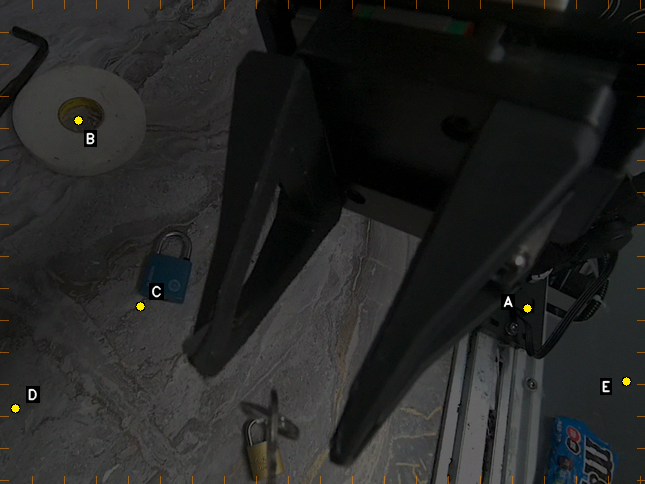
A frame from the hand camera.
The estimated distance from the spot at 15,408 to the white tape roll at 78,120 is 256mm.
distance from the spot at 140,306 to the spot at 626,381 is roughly 477mm
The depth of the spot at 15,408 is 290mm.
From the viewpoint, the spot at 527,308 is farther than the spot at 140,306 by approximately 95mm.
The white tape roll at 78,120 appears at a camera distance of 409mm.
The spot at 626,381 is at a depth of 459mm.
